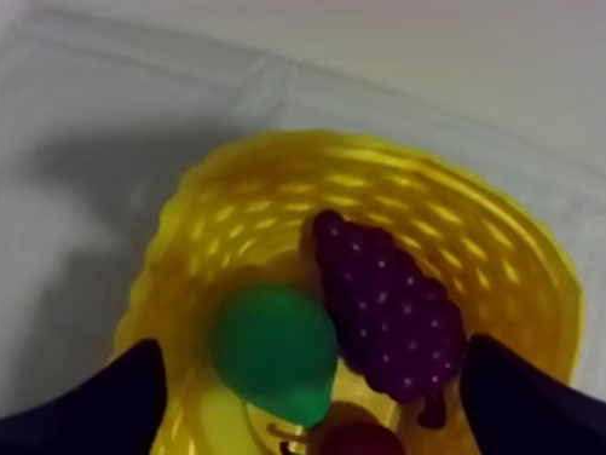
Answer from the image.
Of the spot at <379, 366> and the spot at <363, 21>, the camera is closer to the spot at <379, 366>.
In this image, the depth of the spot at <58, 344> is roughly 0.286 m.
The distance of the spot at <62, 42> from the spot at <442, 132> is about 0.326 m.
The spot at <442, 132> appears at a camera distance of 0.340 m.
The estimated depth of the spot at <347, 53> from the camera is 0.328 m.
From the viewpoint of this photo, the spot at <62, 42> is 0.344 m away.
